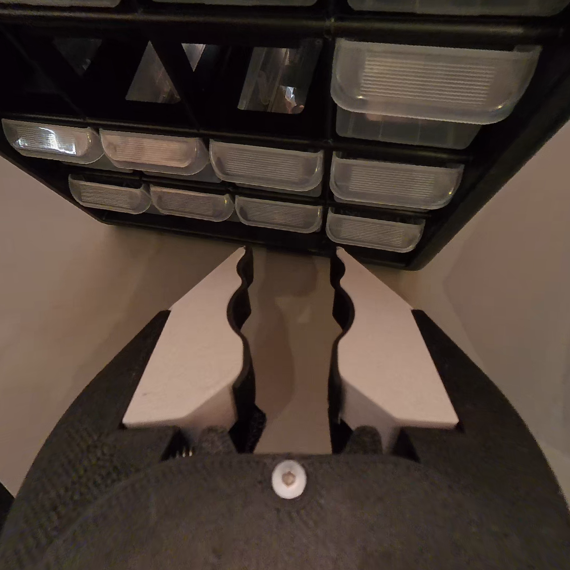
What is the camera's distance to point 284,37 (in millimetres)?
85

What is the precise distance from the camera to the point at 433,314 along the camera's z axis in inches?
8.12

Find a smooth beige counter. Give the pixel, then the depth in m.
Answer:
(20, 267), 0.259 m

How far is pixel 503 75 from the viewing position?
0.079 meters

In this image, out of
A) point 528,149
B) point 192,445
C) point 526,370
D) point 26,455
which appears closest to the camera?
point 192,445

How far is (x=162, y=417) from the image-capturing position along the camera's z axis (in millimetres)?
64

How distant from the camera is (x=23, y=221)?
27.3 cm

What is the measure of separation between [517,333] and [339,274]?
0.159 m

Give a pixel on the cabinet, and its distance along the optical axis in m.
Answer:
[415, 30], 0.076 m

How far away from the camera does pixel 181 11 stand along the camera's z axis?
0.278 feet

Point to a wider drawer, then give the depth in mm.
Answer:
(431, 80), 84 mm

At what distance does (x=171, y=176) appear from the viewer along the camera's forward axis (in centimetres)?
18.1

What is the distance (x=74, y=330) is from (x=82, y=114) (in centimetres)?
16.6

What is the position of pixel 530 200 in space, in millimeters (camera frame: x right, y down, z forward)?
(191, -66, 220)

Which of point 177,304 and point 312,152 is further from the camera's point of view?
point 312,152

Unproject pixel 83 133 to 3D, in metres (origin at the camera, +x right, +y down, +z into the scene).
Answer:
(-0.103, -0.077, 0.150)

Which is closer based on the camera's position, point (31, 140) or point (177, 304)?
point (177, 304)

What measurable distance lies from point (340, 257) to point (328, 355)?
0.348 feet

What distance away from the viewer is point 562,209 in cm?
21.5

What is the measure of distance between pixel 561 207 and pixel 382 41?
0.751 ft
